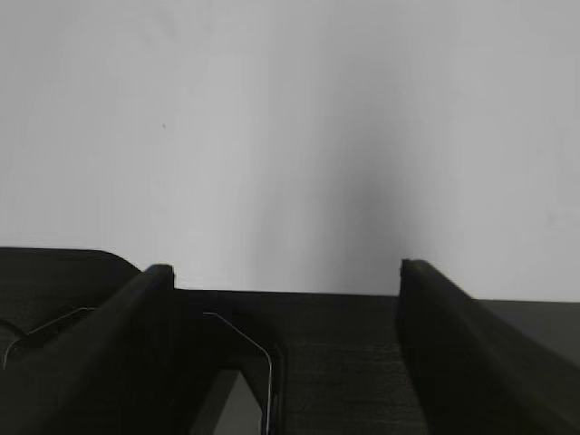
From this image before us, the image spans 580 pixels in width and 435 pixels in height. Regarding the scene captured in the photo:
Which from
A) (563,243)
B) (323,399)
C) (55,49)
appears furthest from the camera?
(323,399)

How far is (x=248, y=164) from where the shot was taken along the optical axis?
30.1 cm

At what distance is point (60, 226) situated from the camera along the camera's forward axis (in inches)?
11.75

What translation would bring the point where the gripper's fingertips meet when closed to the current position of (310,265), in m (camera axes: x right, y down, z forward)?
(0.013, 0.017, 0.170)

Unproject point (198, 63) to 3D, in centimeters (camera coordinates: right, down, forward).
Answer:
(-6.5, -9.6, 31.2)

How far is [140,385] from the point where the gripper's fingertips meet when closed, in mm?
42

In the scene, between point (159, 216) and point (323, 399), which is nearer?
point (159, 216)

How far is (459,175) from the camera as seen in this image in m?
0.297

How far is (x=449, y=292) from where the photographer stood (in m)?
0.099

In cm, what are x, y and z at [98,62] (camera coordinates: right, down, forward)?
(-13.6, -9.7, 31.4)

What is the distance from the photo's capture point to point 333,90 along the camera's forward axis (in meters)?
0.307

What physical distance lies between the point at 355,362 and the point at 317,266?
68.4cm

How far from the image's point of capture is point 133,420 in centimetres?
9.3

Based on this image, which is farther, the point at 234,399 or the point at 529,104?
the point at 234,399

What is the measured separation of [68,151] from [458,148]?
0.865 ft

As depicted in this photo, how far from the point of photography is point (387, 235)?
0.961 feet

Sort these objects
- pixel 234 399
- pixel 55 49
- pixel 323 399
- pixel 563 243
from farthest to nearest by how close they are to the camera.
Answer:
pixel 323 399 > pixel 234 399 > pixel 55 49 > pixel 563 243

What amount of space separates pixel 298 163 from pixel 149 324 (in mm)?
210

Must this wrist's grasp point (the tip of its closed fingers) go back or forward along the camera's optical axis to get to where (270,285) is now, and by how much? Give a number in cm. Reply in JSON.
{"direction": "forward", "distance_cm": 16.9}

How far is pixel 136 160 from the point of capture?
0.304 metres

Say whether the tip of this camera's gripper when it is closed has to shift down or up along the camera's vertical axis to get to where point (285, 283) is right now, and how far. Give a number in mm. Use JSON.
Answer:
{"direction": "down", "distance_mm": 28}

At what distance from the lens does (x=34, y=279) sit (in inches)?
38.82

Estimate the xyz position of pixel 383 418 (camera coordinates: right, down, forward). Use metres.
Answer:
(0.182, 0.431, 0.889)

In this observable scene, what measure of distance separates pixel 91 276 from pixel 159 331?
976 millimetres

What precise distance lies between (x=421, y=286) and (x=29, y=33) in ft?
1.104

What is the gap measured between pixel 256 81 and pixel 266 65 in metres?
0.013

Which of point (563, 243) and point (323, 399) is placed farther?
point (323, 399)
